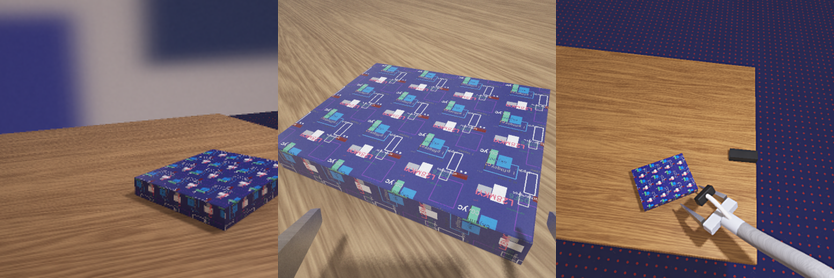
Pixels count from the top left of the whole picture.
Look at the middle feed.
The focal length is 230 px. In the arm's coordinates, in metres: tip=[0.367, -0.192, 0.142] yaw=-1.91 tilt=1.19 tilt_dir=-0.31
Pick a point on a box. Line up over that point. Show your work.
Box: at (430, 152)
Going straight down, the gripper lands at: (438, 273)
Error right in the image ~ -0.004 m
Error up in the image ~ 0.071 m
Image right, in the arm's axes = (cos(yaw), sin(yaw)) = (cos(-1.91), sin(-1.91)) = (-0.333, -0.943)
Image up, in the arm's axes = (-sin(yaw), cos(yaw)) = (0.943, -0.333)
Move = error right * image right + error up * image up = -0.004 * (-0.333, -0.943) + 0.071 * (0.943, -0.333) = (0.068, -0.020) m
Target = tip + move = (0.367, -0.192) + (0.068, -0.020) = (0.435, -0.212) m
Length of the move = sqrt(0.068**2 + (-0.020)**2) = 0.071 m
Lined up before moving (within 0.02 m)? 0.071 >= 0.02, so no
